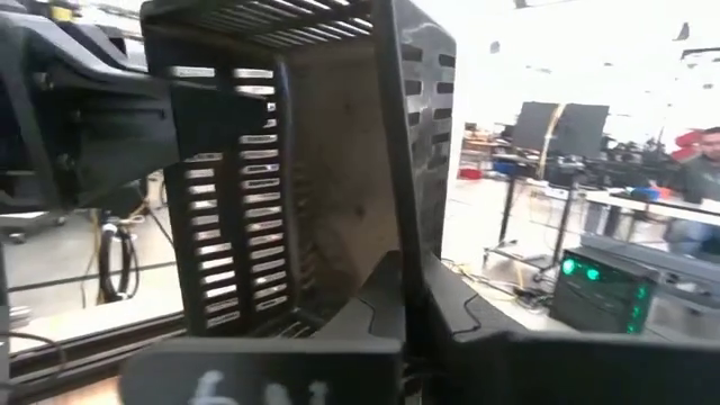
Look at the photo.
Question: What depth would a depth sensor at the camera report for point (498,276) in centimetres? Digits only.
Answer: 320.1

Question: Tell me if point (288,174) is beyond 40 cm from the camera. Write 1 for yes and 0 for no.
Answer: 0

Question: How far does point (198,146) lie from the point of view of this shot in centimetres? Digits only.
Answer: 14.9

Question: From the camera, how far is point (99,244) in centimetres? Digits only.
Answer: 105.8

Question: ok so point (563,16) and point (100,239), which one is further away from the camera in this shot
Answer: point (563,16)

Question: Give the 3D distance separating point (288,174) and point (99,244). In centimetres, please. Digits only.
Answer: 114.9

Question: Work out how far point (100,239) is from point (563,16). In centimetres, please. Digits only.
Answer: 408.2

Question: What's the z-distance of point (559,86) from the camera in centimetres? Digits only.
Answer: 356.7

